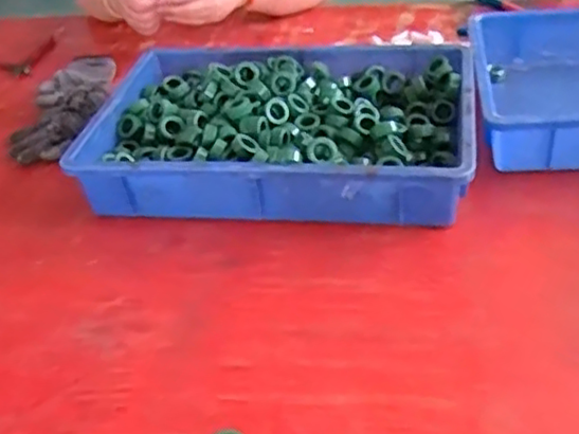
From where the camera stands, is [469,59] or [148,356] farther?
[469,59]

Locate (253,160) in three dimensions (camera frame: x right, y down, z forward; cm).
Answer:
(-3.7, -5.9, 71.9)

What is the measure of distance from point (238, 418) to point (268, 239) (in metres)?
0.21

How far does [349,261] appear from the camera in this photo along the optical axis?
0.68 m

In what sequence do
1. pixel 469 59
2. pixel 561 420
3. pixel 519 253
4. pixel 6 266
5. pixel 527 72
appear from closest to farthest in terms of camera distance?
pixel 561 420 → pixel 519 253 → pixel 6 266 → pixel 469 59 → pixel 527 72

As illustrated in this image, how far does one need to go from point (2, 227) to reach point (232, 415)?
1.319ft

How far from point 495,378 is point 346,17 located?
2.528 ft

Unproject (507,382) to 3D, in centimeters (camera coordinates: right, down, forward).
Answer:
(17.3, 13.1, 54.7)

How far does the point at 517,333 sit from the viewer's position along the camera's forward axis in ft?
1.91

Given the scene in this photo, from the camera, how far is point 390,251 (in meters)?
0.69

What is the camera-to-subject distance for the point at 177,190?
732 mm

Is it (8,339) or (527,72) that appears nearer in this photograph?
(8,339)

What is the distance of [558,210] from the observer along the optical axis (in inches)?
27.87

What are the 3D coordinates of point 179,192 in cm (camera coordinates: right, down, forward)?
(-11.6, -2.6, 73.3)

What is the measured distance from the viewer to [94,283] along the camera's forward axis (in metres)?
0.69

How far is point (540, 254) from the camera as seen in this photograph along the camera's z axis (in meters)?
0.66

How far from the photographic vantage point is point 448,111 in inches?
32.60

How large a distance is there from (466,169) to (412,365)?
0.658 feet

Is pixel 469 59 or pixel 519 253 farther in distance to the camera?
pixel 469 59

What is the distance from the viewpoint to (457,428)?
0.52 metres

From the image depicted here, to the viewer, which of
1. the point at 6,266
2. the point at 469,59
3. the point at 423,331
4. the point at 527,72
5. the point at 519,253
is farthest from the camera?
the point at 527,72

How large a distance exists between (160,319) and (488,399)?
11.65 inches

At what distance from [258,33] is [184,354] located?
2.289 ft
